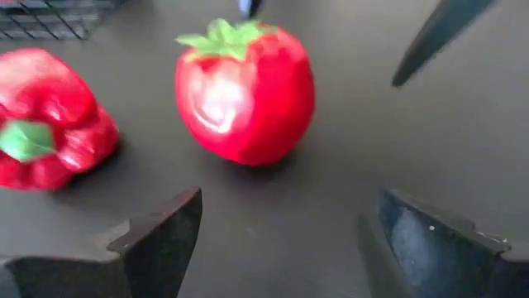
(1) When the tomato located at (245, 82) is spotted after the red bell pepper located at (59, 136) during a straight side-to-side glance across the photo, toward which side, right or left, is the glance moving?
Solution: right
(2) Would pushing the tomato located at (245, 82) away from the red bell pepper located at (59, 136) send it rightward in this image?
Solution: yes
